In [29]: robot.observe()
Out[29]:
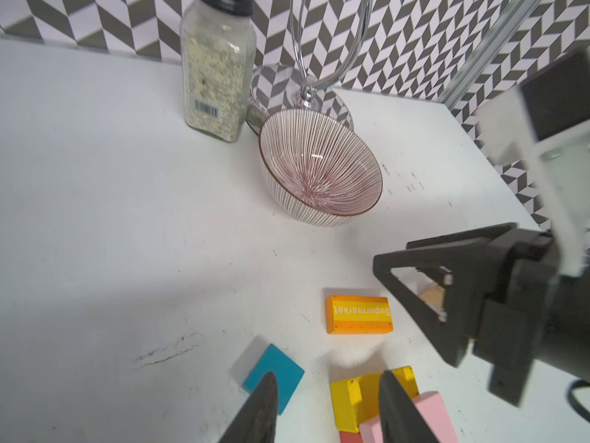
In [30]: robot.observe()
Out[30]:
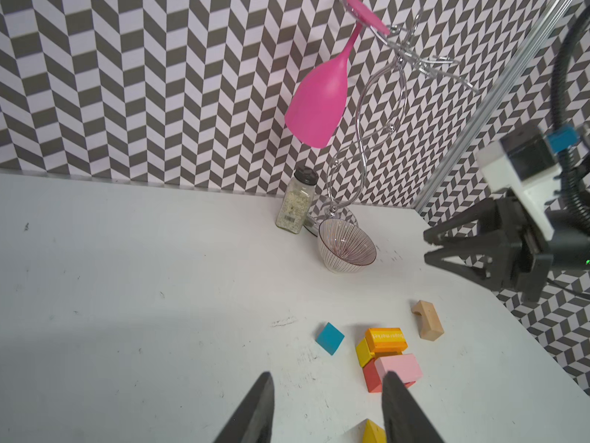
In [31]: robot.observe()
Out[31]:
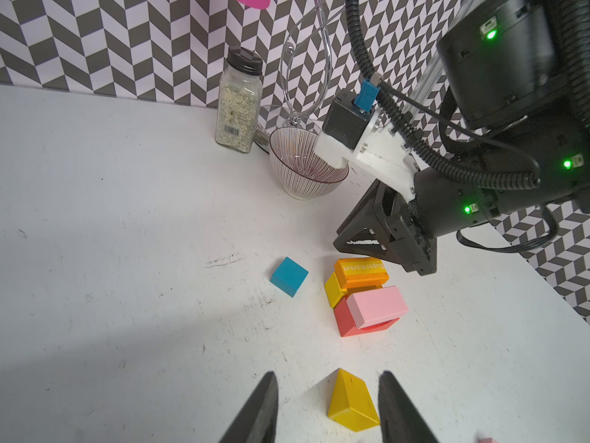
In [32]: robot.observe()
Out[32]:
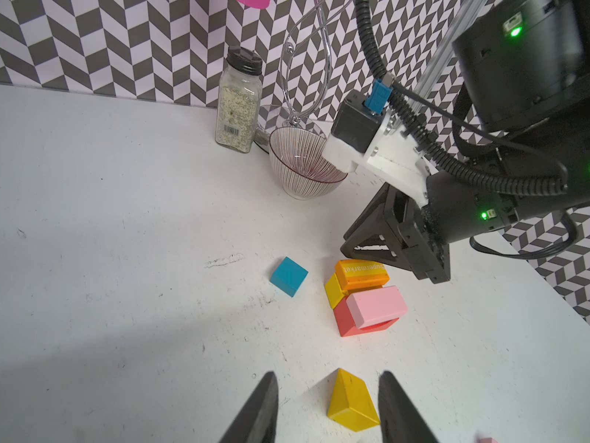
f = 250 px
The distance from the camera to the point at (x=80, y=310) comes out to 203 mm.
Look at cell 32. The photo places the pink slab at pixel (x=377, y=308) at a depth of 230 mm.
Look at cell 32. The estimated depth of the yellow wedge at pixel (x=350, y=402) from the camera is 175 mm.
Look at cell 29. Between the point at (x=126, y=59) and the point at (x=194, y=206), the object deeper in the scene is the point at (x=126, y=59).
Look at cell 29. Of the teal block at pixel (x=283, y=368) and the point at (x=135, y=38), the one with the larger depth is the point at (x=135, y=38).
